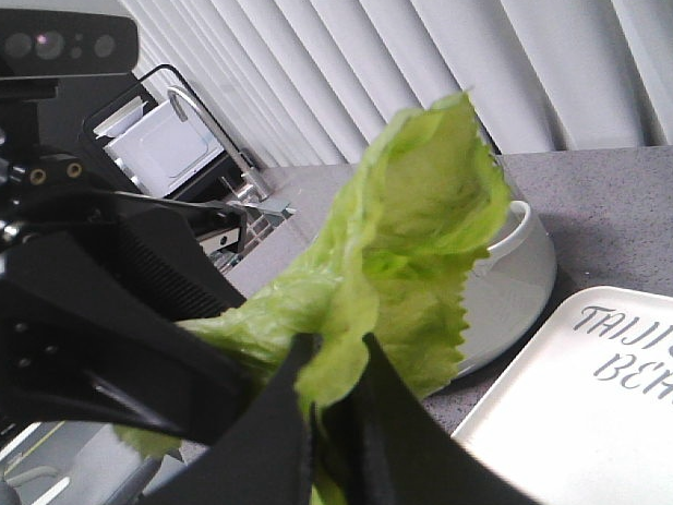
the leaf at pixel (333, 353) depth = 9.8 centimeters
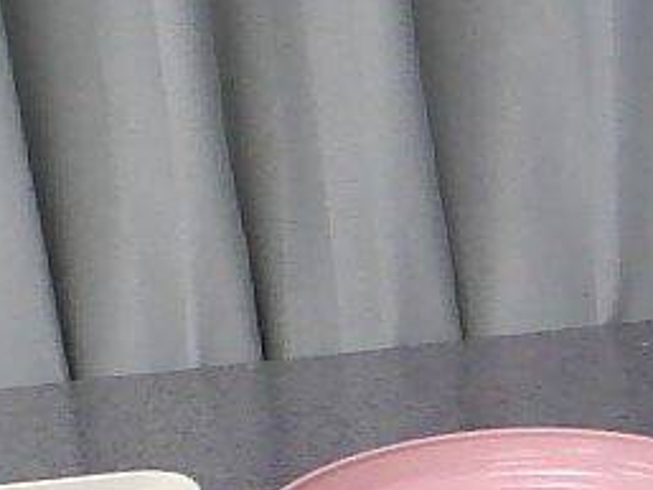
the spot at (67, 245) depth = 81.3 centimeters
